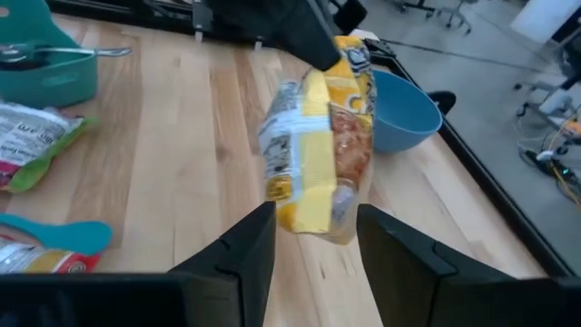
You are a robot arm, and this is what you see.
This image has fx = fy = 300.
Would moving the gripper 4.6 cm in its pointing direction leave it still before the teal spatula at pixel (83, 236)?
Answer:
yes
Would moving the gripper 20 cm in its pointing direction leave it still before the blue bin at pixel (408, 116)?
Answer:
yes
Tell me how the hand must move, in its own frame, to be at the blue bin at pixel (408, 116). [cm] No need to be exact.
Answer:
18 cm right; 4 cm down; 37 cm forward
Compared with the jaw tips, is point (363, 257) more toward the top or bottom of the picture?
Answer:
bottom
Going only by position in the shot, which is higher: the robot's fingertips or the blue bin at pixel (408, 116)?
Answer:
the blue bin at pixel (408, 116)
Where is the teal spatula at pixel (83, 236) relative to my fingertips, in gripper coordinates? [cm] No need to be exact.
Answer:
18 cm left; 8 cm down; 11 cm forward
